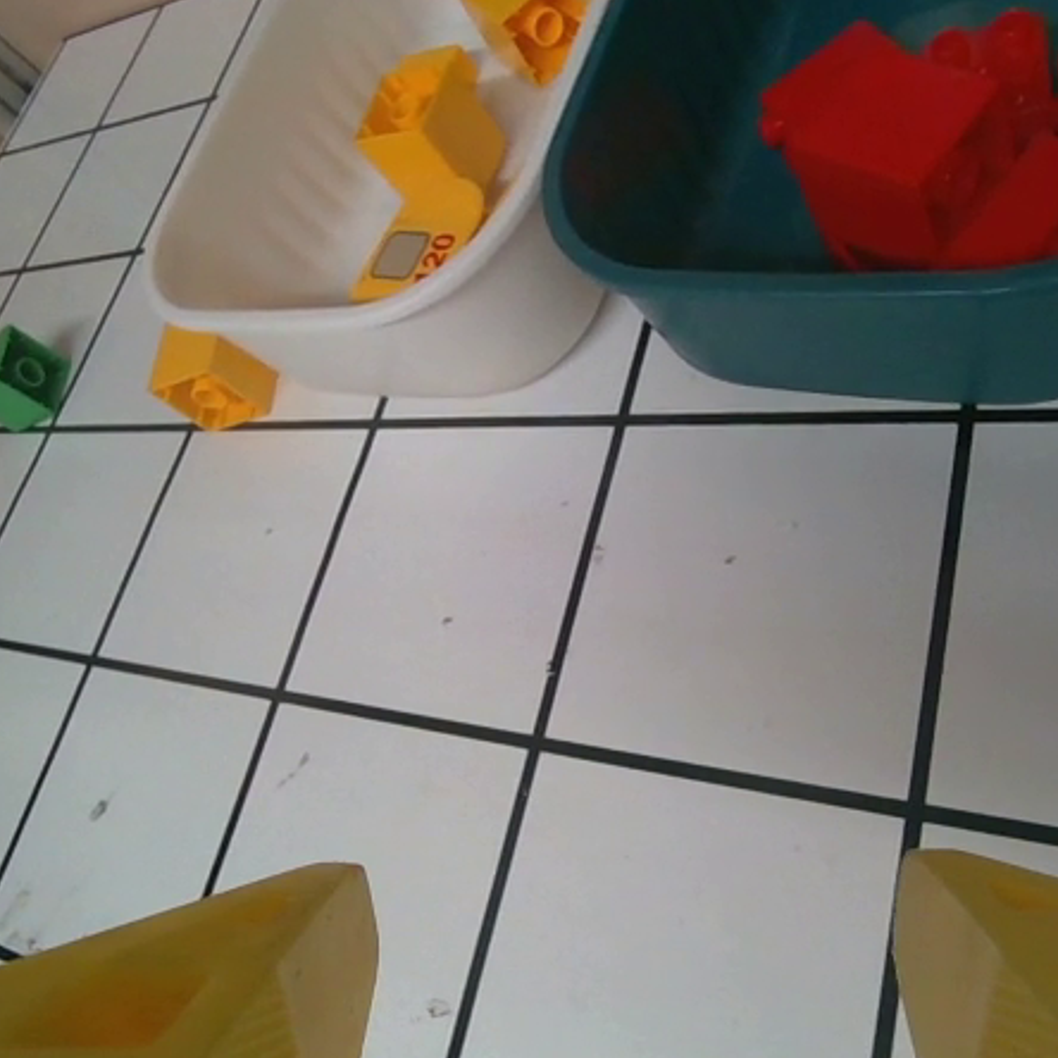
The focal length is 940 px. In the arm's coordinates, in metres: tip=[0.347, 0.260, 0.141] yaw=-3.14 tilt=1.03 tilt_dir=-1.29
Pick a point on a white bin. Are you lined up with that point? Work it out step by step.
White bin: at (399, 337)
Going straight down, the gripper lands at: (889, 997)
Offset right in the image ≈ -0.100 m
Offset up in the image ≈ 0.173 m
Image right, in the arm's axes = (cos(yaw), sin(yaw)) = (cos(-3.14), sin(-3.14)) = (-1.000, -0.002)
Image up, in the arm's axes = (-sin(yaw), cos(yaw)) = (0.002, -1.000)
Move = offset right · image right + offset up · image up = -0.100 · (-1.000, -0.002) + 0.173 · (0.002, -1.000) = (0.100, -0.173) m
Target = tip + move = (0.347, 0.260) + (0.100, -0.173) = (0.447, 0.087) m
Distance to move = √(0.100² + (-0.173)²) = 0.200 m
Lined up (within 0.02 m)? 0.200 ≥ 0.02, so no
